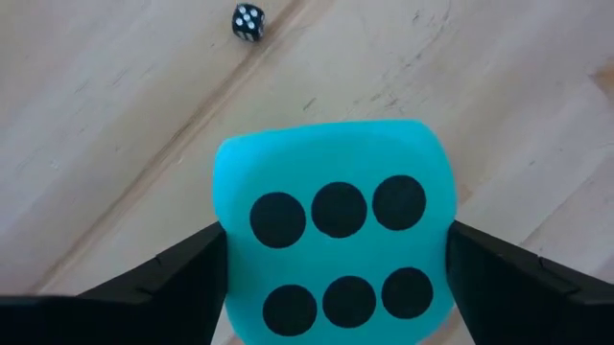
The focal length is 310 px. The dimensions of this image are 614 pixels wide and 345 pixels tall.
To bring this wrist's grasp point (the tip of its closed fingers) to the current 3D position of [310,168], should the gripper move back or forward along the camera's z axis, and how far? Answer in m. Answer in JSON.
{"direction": "back", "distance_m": 0.017}

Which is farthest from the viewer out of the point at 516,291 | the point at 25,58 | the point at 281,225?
the point at 25,58

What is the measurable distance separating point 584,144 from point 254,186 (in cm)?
19.6

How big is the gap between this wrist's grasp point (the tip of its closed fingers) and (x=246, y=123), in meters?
0.088

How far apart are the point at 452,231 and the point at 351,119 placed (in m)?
0.092

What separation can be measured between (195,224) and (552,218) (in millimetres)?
207

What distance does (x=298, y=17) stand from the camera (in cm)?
16.5

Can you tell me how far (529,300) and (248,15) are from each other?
154 mm

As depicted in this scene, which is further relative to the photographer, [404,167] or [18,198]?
[18,198]

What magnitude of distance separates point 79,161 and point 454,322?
0.233 meters

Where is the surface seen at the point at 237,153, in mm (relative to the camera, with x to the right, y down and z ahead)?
(-22, -6, 94)

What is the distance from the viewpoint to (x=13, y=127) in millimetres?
164

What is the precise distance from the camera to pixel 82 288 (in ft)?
0.569

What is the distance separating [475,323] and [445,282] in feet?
0.047

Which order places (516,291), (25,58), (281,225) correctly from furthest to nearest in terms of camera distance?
1. (25,58)
2. (281,225)
3. (516,291)

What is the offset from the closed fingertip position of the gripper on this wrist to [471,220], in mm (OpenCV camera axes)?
(84, 8, 70)

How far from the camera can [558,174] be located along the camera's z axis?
179 mm

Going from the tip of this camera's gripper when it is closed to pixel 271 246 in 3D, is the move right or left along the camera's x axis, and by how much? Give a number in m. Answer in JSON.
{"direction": "left", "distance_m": 0.022}

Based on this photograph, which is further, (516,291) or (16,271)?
(16,271)

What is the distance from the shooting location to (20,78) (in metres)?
0.161

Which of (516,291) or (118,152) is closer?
(516,291)

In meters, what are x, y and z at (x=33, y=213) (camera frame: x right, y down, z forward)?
(-0.152, 0.021, 0.168)

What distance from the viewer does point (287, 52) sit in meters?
0.166

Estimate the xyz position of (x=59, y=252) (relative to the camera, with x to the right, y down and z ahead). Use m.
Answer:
(-0.139, 0.043, 0.171)

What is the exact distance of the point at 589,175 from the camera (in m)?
0.180

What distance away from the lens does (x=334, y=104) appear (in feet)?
0.557

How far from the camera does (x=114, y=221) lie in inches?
6.72
